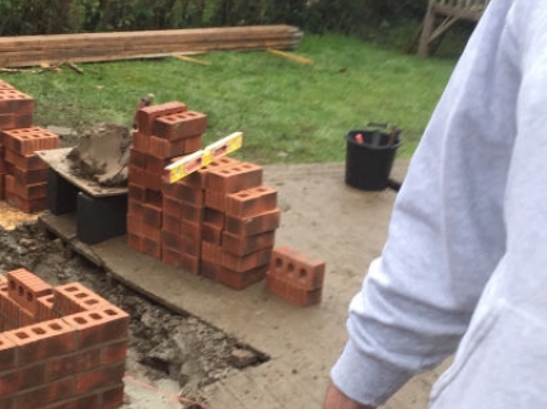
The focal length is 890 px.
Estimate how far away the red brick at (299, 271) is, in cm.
494.5
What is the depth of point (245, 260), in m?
5.137
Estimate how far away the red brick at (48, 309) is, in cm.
439.5
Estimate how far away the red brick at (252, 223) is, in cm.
505.5
